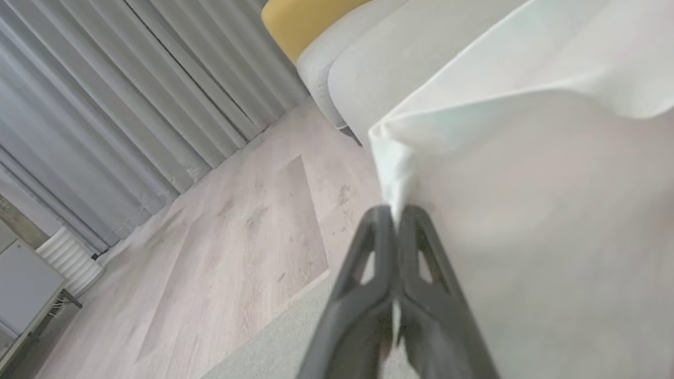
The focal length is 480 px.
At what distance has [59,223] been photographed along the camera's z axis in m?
3.595

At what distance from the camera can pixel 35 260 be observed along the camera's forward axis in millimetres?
2618

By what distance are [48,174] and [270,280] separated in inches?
110.08

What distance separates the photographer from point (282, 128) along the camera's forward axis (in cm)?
318.6

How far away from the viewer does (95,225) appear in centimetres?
366.0

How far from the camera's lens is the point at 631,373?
0.103m

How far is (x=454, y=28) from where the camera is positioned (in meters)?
0.737

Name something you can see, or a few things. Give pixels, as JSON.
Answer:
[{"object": "wooden floor", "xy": [236, 220]}]

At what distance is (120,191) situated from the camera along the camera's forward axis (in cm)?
361.9

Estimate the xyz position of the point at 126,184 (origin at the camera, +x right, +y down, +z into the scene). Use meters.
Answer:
(-1.486, -0.042, 3.608)

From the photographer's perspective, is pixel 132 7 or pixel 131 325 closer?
pixel 131 325

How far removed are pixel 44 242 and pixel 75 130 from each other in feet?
2.808

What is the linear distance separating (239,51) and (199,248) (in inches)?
69.72

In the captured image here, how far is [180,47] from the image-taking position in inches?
133.79

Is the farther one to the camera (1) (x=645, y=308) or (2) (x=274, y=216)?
(2) (x=274, y=216)

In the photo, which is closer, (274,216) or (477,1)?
(477,1)

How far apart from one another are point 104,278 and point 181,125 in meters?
1.167

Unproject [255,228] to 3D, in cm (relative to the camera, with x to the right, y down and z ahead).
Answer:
(-30.2, 14.5, 187.2)
